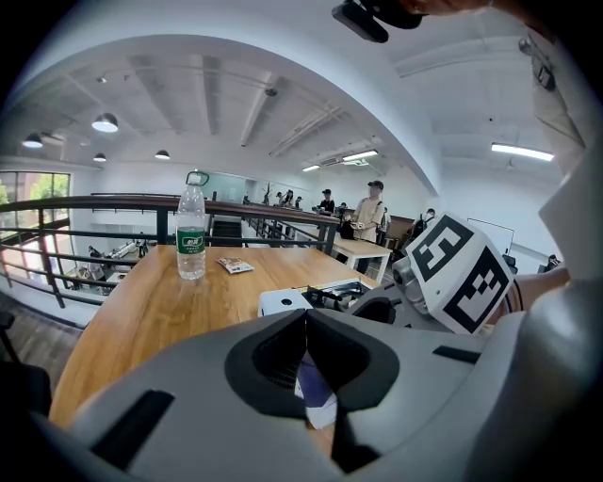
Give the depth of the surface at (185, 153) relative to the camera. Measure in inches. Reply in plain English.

In camera coordinates, the surface at (185, 153) has a depth of 145.3 in.

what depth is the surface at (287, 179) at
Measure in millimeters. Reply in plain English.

The surface at (287, 179) is at a depth of 5635 mm.

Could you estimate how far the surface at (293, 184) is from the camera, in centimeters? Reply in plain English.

In camera coordinates, the surface at (293, 184) has a depth of 572.6 cm.

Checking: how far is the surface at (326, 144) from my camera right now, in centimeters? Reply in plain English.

Along the camera's viewing axis, the surface at (326, 144) is 401.3 cm out.

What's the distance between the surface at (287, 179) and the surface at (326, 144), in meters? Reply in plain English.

Going straight from the surface at (287, 179) to the surface at (326, 144) covers 2.186 m.

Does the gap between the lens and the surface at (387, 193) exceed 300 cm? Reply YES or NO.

YES

